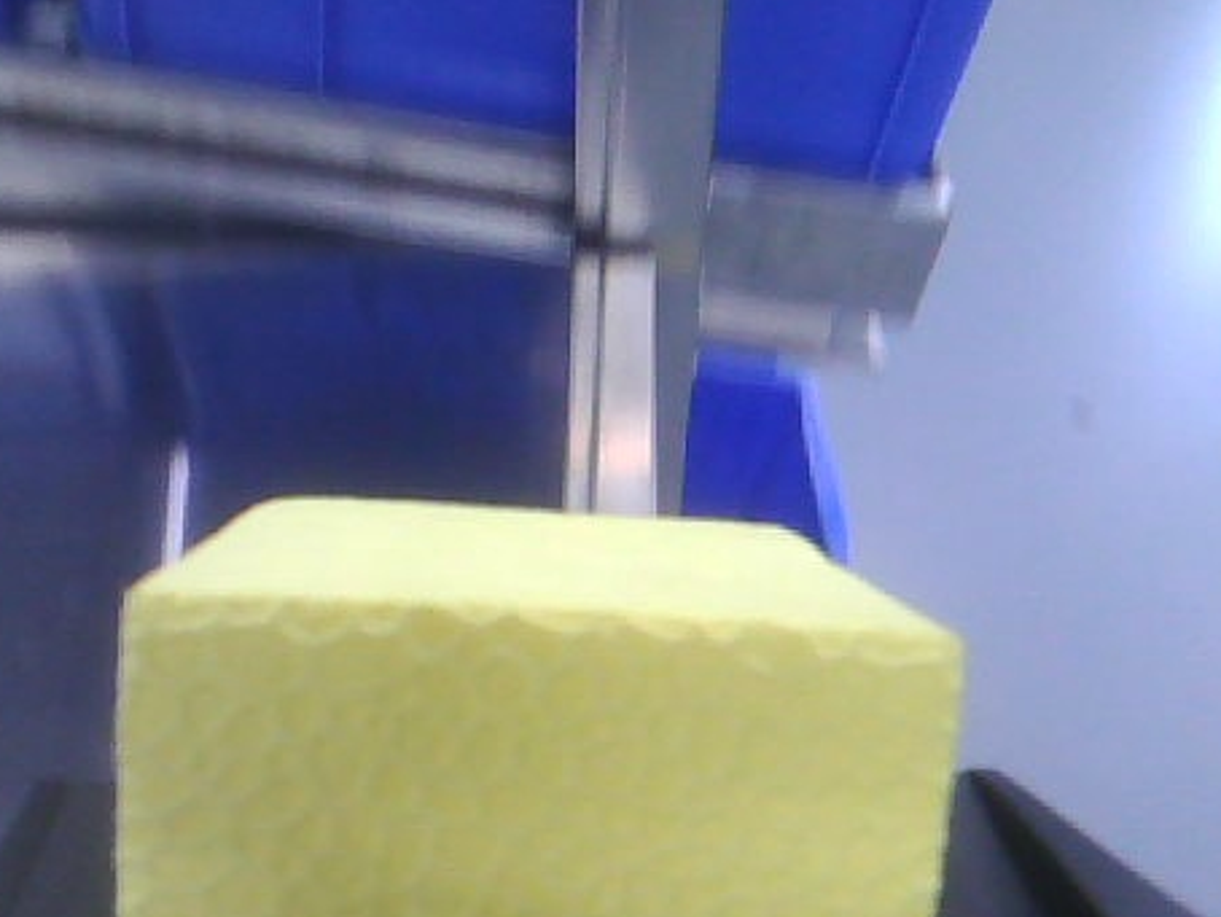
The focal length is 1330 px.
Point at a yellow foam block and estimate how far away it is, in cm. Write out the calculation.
Location: (520, 821)
Edges: (119, 845), (942, 845)
Span in the image = 942 - 119 = 823 px
Real span ~ 5.2 cm
Distance = focal length * real span / span in the image = 1330 * 5.2 / 823 = 8.4 cm
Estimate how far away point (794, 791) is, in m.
0.084
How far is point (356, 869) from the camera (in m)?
0.083
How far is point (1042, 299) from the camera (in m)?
1.854
